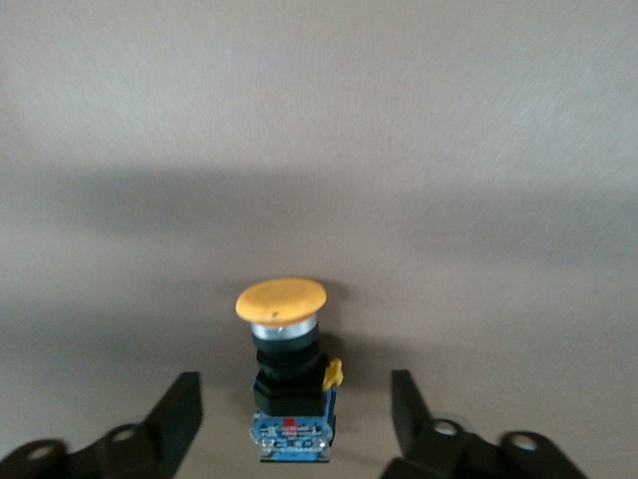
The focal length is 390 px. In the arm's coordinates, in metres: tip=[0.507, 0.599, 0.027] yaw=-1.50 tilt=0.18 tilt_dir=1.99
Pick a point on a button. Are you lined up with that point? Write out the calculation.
Button: pixel (286, 370)
Going straight down, the gripper lands at: (295, 381)
Offset right in the image ≈ -0.002 m
Offset up in the image ≈ 0.007 m
Image right, in the arm's axes = (cos(yaw), sin(yaw)) = (cos(-1.50), sin(-1.50)) = (0.071, -0.997)
Image up, in the arm's axes = (-sin(yaw), cos(yaw)) = (0.997, 0.071)
Move = offset right × image right + offset up × image up = -0.002 × (0.071, -0.997) + 0.007 × (0.997, 0.071) = (0.007, 0.002) m
Goal = tip + move = (0.507, 0.599) + (0.007, 0.002) = (0.514, 0.601) m
Length of the move = √(0.007² + 0.002²) = 0.007 m
Lined up (within 0.02 m)? 0.007 < 0.02, so yes
